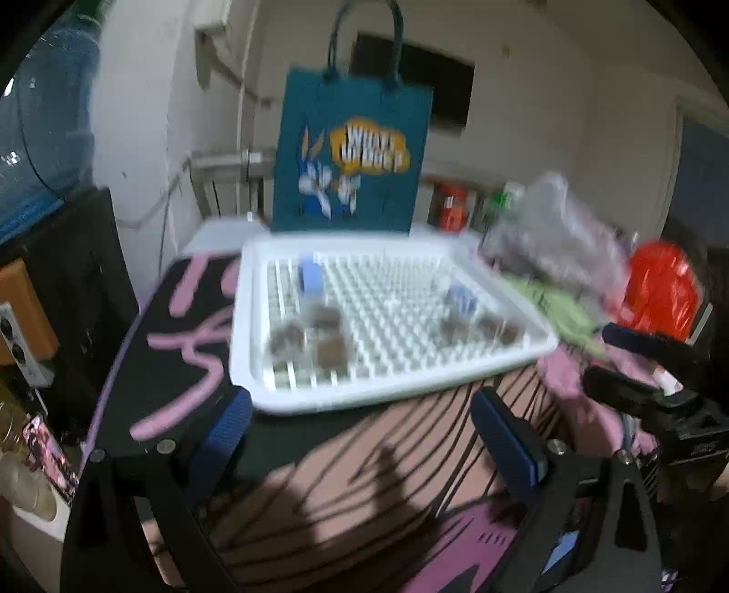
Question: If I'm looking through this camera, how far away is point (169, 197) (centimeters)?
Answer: 34.6

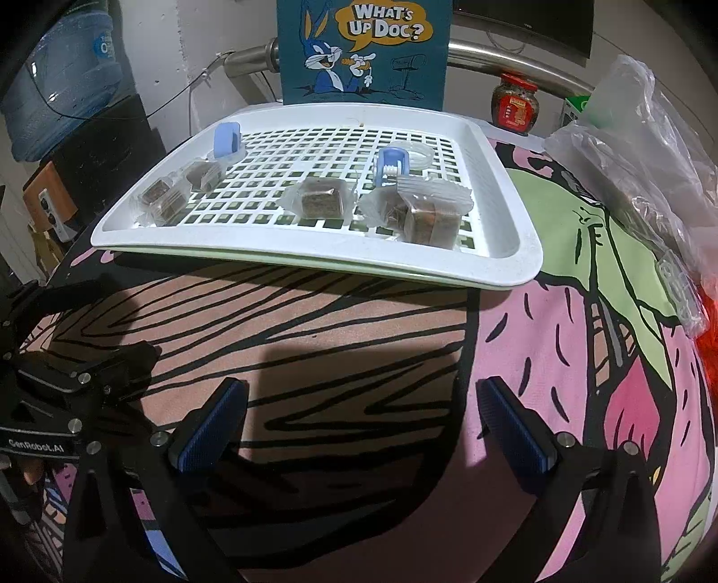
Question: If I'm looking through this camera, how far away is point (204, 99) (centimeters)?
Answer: 35.7

